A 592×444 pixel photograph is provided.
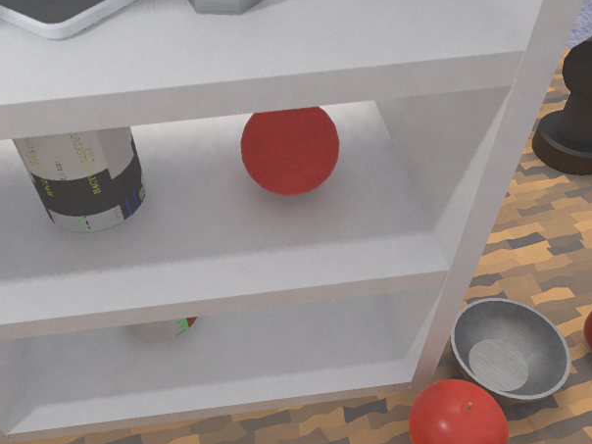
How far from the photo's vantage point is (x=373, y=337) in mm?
507

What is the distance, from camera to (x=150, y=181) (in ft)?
1.37

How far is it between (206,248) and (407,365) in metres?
0.22

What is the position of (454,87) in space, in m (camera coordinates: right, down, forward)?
(0.072, -0.061, 0.255)

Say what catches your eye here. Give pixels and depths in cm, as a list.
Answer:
- bowl (510, 350): 51.6 cm

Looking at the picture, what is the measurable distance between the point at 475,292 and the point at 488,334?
0.172 ft

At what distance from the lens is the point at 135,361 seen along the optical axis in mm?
487

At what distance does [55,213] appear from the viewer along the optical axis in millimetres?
367

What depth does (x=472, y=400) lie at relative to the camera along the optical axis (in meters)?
0.42

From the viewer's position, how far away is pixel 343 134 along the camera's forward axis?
0.46 metres

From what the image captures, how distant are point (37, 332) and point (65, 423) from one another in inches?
5.73

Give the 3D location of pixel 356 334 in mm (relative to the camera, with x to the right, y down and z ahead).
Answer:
(55, 103, 509)

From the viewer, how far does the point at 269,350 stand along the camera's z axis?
1.630 ft

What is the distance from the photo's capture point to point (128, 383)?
0.47 meters

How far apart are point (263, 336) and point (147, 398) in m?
0.12
